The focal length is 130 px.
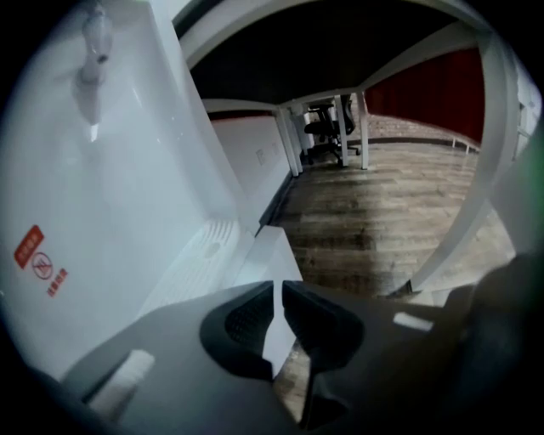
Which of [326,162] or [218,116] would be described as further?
[326,162]

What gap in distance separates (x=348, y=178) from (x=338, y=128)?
691 millimetres

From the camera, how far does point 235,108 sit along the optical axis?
0.506 meters

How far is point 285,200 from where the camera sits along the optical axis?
106.5 centimetres

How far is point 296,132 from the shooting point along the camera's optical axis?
1695mm

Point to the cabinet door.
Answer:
(274, 256)

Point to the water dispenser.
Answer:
[128, 170]

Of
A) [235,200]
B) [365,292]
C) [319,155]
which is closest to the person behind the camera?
[235,200]

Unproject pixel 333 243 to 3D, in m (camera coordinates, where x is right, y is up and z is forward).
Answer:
(0.298, -0.131, 0.599)

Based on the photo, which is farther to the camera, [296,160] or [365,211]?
[296,160]

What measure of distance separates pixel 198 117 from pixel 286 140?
1286mm

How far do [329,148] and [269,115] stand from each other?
95.5 cm

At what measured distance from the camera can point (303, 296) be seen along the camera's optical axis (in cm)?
7.6

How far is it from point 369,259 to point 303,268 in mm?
298

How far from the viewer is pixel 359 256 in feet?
1.637

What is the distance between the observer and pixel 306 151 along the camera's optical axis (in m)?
1.937

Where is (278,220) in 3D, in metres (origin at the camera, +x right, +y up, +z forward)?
(0.032, -0.022, 0.893)

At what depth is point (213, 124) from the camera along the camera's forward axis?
0.456 meters

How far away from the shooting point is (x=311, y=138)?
1907 mm
